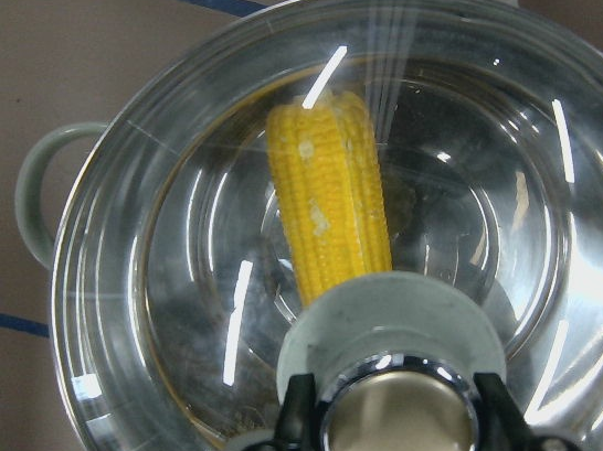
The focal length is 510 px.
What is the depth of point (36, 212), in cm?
21.2
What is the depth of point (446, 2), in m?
0.18
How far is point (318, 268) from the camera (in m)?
0.24
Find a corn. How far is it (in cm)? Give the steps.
Pixel: (323, 157)
Opposite edges: (279, 206), (380, 185)
Size in the image = √((380 − 279)² + (206 − 185)²) = 103 px
Actual size ≈ 4.8 cm
Distance = focal length × actual size ÷ size in the image = 510 × 4.8 ÷ 103 = 23.8 cm
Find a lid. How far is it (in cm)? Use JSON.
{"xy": [543, 190], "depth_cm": 24.9}
